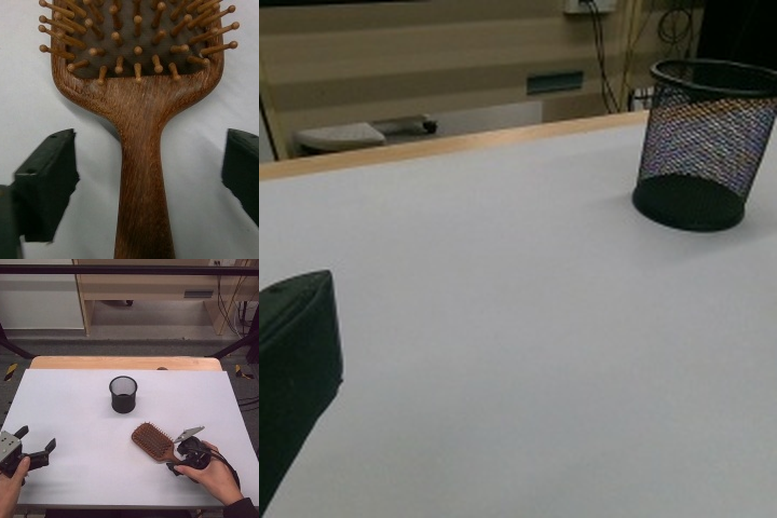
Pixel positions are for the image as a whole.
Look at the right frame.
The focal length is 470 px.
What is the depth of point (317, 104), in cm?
134.6
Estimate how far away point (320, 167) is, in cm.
50.0
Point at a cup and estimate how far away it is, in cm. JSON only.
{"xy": [708, 143], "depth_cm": 29.9}
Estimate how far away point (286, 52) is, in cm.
123.8
